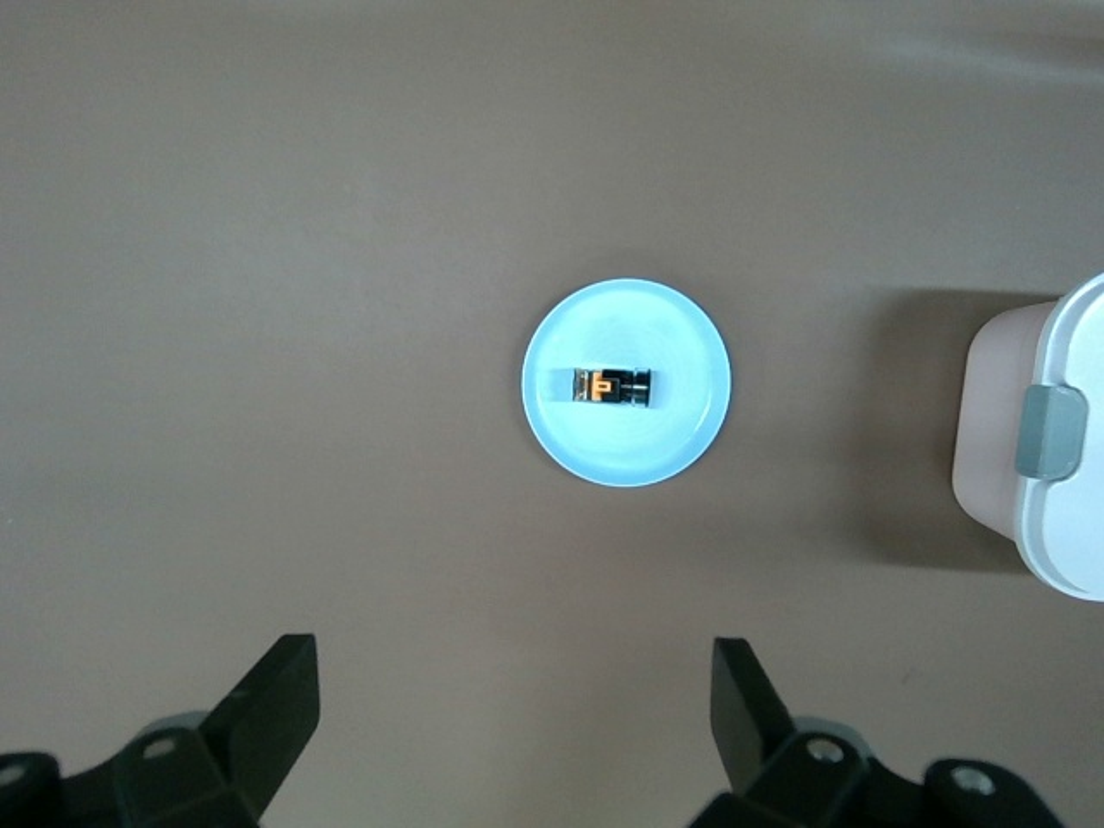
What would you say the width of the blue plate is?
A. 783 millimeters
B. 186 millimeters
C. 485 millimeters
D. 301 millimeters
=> B
